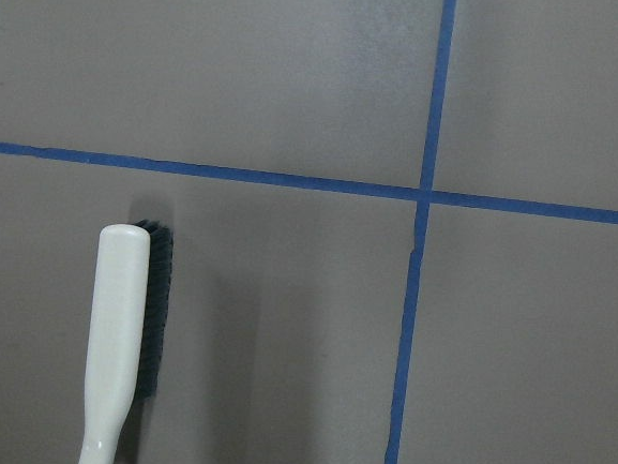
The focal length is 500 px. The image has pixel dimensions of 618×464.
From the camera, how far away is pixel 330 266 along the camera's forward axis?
1.325 feet

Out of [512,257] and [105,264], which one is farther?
[512,257]

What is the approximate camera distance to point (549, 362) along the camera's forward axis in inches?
15.08

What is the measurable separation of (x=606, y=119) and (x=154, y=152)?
366 millimetres

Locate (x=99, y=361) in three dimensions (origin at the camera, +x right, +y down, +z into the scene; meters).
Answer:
(-0.154, 0.095, 0.362)

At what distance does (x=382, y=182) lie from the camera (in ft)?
1.320

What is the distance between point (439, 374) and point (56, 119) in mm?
390

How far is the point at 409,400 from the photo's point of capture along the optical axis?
393mm

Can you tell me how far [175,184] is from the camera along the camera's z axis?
42.0cm

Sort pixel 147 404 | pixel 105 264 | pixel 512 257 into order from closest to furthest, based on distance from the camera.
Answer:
pixel 105 264 → pixel 512 257 → pixel 147 404

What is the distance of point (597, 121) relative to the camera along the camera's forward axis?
1.269 ft

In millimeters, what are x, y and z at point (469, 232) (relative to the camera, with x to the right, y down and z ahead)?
(127, 0, 394)

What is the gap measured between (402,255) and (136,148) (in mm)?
242

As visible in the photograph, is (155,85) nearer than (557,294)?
No

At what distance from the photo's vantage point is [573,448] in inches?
14.90

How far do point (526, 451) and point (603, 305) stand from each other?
0.127 m

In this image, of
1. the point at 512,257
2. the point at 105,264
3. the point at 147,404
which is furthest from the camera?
the point at 147,404

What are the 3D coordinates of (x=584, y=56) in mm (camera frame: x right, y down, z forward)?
(216, -138, 390)

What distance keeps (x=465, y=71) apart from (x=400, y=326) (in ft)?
0.694

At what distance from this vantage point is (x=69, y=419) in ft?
1.381

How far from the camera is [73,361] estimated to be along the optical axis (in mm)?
423

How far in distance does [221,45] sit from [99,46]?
0.360 feet
